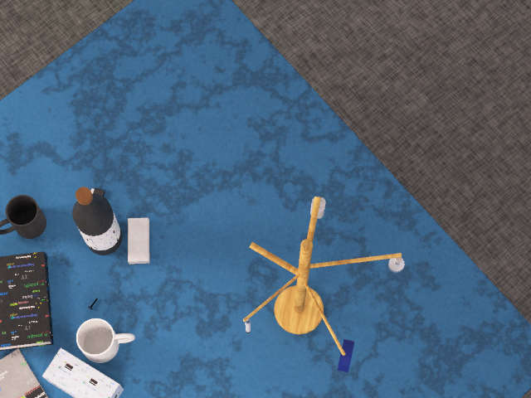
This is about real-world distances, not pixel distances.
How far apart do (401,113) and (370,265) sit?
1.01 m

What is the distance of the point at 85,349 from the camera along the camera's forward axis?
2.49 meters

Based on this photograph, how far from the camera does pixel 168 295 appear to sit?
2525 millimetres

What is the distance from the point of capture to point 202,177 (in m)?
2.60

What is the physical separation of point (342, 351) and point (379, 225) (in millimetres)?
484

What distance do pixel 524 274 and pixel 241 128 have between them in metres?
1.09

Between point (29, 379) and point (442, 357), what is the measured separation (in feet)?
2.72

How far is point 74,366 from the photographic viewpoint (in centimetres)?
240.6

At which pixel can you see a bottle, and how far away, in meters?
[96, 222], 2.356 meters

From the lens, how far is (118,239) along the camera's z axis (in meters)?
2.52

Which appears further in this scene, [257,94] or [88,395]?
[257,94]

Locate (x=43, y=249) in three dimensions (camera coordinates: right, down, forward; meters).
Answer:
(-0.460, 0.106, 2.553)

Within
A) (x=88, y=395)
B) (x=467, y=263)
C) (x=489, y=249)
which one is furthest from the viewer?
(x=489, y=249)

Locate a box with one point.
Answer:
(80, 378)

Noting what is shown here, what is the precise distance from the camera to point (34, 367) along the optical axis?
8.141 ft

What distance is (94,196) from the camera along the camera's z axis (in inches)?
92.89

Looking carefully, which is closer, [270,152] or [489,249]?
[270,152]

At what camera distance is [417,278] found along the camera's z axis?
2535mm

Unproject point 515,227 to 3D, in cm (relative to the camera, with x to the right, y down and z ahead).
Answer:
(68.4, 7.8, 337.1)
